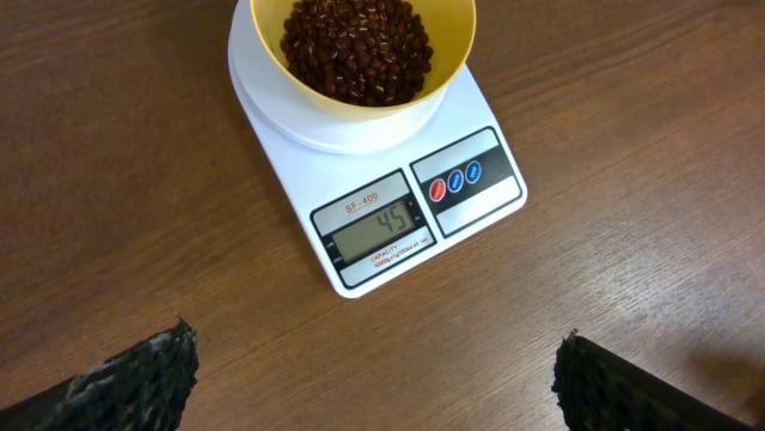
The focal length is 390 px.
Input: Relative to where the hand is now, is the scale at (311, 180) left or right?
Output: Left
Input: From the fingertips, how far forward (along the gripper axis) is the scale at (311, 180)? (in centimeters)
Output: 16.0 centimeters
